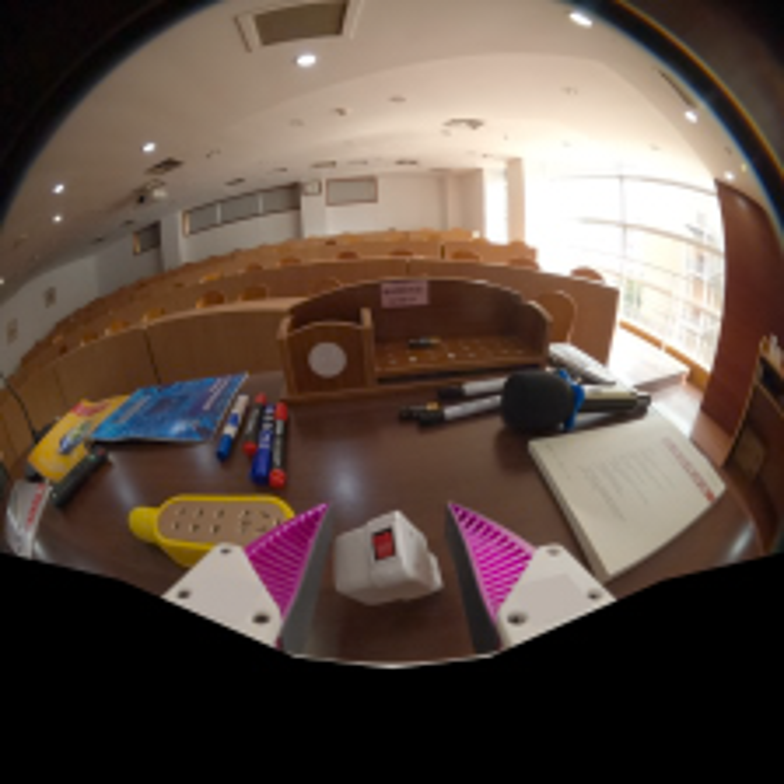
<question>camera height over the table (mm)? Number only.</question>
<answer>214</answer>
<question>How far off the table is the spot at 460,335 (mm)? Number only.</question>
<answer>43</answer>
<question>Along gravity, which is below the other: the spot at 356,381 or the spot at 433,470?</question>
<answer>spot at 433,470</answer>
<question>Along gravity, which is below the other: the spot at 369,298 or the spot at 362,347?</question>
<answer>spot at 362,347</answer>
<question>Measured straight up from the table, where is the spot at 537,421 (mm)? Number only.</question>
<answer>23</answer>
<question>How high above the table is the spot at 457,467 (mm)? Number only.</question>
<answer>0</answer>
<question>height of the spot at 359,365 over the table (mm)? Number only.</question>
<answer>45</answer>
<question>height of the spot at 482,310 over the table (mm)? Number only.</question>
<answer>86</answer>
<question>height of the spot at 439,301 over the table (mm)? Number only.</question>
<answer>104</answer>
